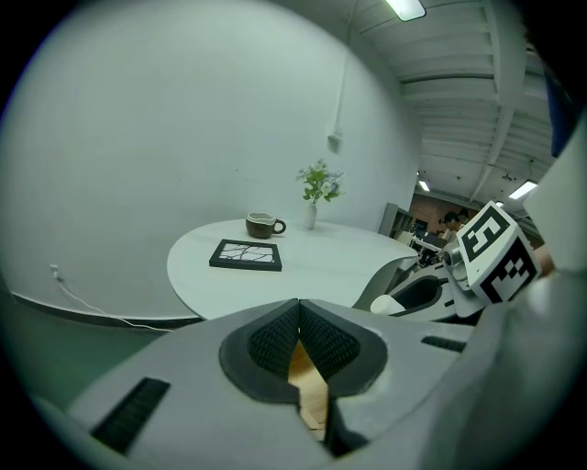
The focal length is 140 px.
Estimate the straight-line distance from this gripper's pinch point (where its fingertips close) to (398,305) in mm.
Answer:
145

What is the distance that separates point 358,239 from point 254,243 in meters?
0.542

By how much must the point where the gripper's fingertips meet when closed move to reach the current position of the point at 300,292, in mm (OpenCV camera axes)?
(1, 57, 134)

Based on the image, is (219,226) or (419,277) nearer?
(419,277)

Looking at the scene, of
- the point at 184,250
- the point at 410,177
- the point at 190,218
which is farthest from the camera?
the point at 410,177

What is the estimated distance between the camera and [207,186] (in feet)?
1.744

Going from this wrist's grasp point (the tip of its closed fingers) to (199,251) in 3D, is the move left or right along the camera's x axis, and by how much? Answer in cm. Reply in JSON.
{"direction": "left", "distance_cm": 24.0}

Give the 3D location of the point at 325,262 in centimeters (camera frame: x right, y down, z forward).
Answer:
(8.3, 8.4, 37.5)

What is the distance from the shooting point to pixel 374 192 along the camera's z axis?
1.184 meters

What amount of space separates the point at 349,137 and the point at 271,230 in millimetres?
900

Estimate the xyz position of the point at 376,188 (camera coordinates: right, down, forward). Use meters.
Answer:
(0.777, -0.424, 1.183)

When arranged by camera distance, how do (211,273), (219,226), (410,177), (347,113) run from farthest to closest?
(410,177)
(347,113)
(219,226)
(211,273)

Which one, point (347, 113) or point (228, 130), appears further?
point (347, 113)

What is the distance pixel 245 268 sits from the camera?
0.276 m

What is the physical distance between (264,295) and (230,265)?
10.2 centimetres

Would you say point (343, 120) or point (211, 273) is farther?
point (343, 120)

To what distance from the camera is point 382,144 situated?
103.6 cm

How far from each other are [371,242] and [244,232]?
621 mm

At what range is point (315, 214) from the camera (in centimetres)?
67.4

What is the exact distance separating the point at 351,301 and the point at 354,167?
100.3 centimetres

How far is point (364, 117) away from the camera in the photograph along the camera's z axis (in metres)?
0.831

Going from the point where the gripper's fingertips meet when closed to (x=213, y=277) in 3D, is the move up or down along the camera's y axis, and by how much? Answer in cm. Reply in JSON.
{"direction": "down", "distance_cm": 3.0}

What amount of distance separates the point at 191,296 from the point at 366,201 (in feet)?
4.345

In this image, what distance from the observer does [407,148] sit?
1333mm

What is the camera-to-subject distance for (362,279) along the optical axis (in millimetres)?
322

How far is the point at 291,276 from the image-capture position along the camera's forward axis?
0.287 m

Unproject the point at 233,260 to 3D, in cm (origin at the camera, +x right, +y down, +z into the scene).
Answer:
(-13.2, 5.9, 27.8)
